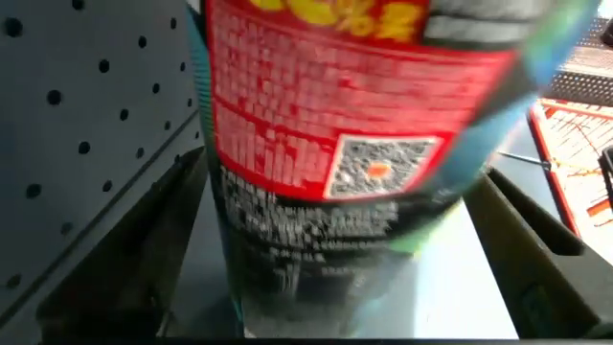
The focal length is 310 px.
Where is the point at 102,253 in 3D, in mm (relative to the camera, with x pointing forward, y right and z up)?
(73, -48, -18)

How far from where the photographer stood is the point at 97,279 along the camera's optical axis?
2.64 inches

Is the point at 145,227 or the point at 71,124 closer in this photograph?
the point at 145,227

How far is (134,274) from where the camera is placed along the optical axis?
0.233ft

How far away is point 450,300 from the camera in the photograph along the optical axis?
0.192m

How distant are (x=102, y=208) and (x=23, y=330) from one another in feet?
0.175

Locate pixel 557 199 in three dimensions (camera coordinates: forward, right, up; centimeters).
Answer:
(26.9, 22.0, -1.9)

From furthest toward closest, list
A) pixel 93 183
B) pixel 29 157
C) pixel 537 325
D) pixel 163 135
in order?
pixel 163 135
pixel 93 183
pixel 29 157
pixel 537 325

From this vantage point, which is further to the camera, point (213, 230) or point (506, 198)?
point (213, 230)

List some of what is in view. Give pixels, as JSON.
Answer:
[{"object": "can", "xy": [346, 144]}]

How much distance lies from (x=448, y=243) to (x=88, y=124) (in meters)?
0.222

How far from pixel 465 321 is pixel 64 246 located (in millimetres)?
211

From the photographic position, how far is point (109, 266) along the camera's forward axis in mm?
70

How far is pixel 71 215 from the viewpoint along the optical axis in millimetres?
127

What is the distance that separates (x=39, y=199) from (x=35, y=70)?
0.046 metres

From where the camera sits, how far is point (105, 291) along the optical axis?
0.214 ft

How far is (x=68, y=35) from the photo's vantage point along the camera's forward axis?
0.334ft

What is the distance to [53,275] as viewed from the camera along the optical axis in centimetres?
12.8
